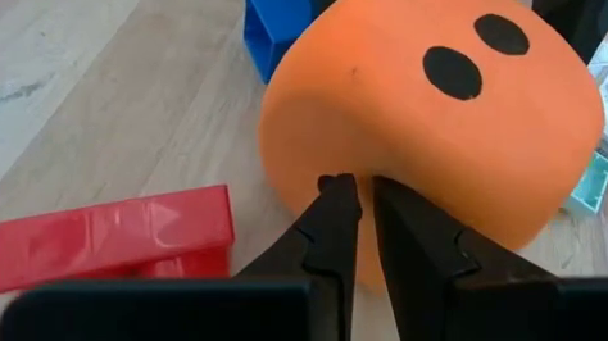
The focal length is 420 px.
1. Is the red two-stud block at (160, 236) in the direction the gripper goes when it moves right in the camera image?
no
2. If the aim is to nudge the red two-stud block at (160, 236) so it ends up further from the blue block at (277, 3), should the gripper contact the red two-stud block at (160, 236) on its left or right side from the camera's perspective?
right
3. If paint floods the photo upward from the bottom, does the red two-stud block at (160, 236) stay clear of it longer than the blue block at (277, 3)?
no
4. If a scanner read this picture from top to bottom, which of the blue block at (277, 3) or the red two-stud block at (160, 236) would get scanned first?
the blue block
